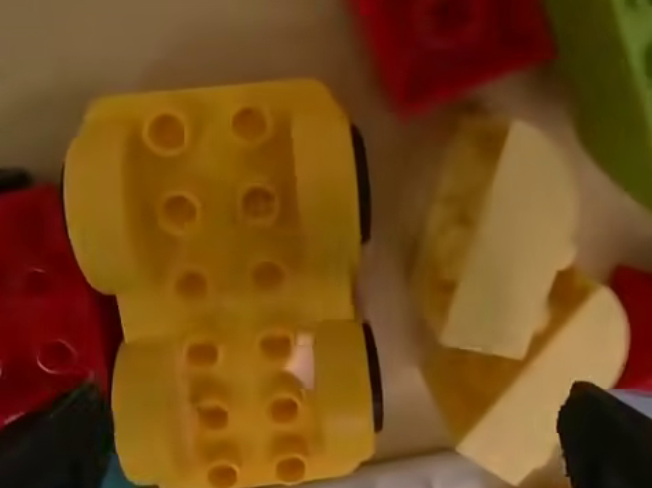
Question: How do the point at (44, 414) and the point at (58, 63) compare, which is closer to the camera?
Answer: The point at (44, 414).

Question: Checking: how far is the point at (73, 294) from my camera right now?
Answer: 11.7cm.

Question: Are the camera and the point at (138, 444) less than 30cm apart? Return a boolean.
Answer: True

Question: What's the depth of the point at (110, 29) in this frame?
Answer: 12.2cm.

Question: depth from camera for the point at (534, 158)
Answer: 10.6cm.

Question: Give me the direct distance from the point at (44, 414) to the point at (110, 29).
Answer: 8.7cm.

Question: camera to the point at (549, 309) distance pls
Answer: 12.0cm.

Question: Length of the straight line joining the point at (138, 444) and the point at (534, 158)?
Answer: 10.1cm.

